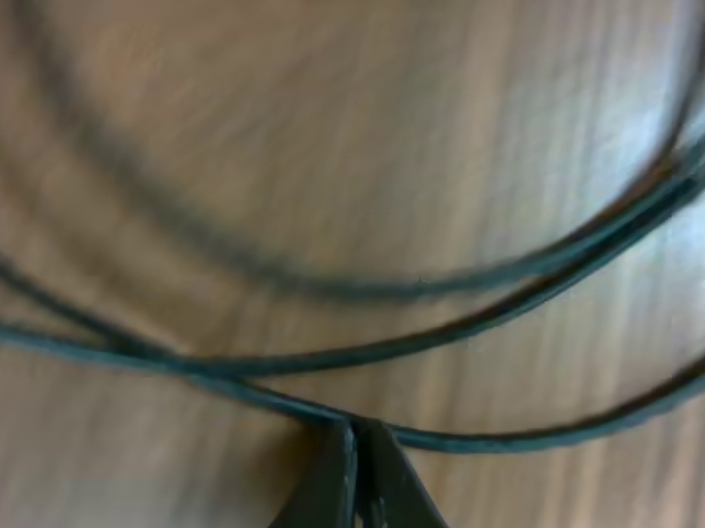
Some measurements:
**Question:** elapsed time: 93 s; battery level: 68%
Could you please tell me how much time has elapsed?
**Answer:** The elapsed time is 93 s.

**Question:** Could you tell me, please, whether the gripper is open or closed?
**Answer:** The gripper looks closed, or very nearly so, with its tips together.

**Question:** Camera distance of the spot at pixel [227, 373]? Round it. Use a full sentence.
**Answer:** The spot at pixel [227, 373] sits 4 in from the camera.

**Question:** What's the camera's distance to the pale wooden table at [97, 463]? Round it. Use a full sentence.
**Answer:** Measured from the camera, the pale wooden table at [97, 463] is 4 in away.

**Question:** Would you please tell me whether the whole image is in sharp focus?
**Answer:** No, parts of it are blurry, especially toward the upper left.

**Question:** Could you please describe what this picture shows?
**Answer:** A thin, dark teal cord or wire lies in loose curves over a brown, wood-grained surface, with the dark tips of a gripper at the bottom edge.

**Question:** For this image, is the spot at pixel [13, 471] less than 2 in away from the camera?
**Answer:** no

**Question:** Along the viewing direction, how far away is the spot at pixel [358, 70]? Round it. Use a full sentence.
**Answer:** The distance between the lens and the spot at pixel [358, 70] is 4 in.

